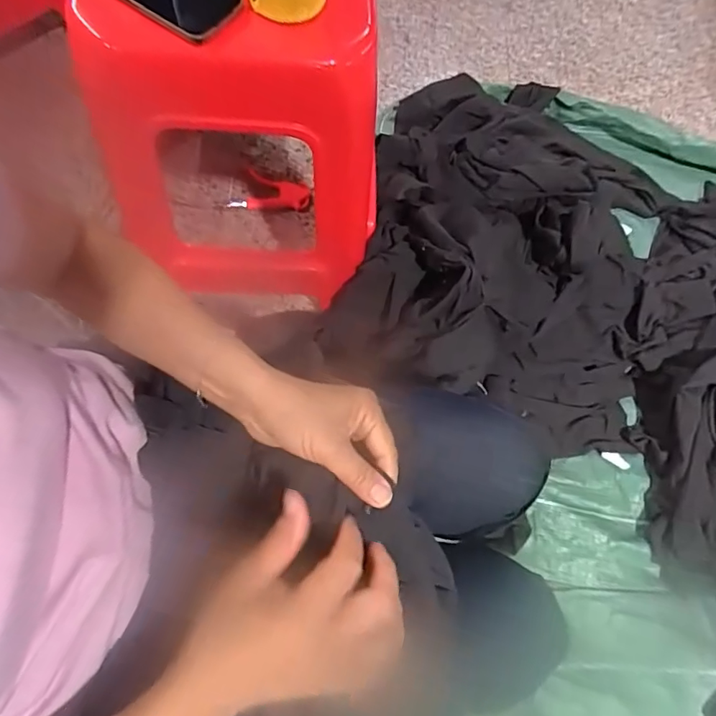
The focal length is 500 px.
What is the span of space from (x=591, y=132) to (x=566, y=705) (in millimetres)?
1101

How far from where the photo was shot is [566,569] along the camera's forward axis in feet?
2.748

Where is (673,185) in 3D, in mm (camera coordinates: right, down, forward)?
(707, -388, 1126)

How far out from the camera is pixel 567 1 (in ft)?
4.006

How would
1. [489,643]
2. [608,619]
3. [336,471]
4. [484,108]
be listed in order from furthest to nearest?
[484,108] > [608,619] > [489,643] > [336,471]

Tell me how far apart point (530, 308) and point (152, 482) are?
26.19 inches

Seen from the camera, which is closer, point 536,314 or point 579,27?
point 536,314

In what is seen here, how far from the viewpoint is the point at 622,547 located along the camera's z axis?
2.766ft

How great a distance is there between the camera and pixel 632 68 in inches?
46.97

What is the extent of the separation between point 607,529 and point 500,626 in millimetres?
460

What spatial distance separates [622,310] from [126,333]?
88.7 centimetres

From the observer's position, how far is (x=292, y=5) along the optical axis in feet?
1.536

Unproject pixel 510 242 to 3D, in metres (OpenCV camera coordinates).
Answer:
(0.270, -0.205, 0.892)

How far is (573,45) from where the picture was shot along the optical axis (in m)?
1.195

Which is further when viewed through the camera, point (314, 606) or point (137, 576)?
point (137, 576)

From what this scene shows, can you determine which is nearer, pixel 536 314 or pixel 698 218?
pixel 536 314

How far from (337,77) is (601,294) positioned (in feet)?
2.109

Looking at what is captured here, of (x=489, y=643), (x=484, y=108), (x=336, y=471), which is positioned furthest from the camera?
(x=484, y=108)

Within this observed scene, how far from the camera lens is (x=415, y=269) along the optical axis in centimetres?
79.0

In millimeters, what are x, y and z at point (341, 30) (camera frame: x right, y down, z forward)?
(-17, -333, 511)

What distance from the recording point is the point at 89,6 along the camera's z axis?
0.474 meters

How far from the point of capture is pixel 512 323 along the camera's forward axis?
2.749ft

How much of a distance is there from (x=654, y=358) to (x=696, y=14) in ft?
3.277
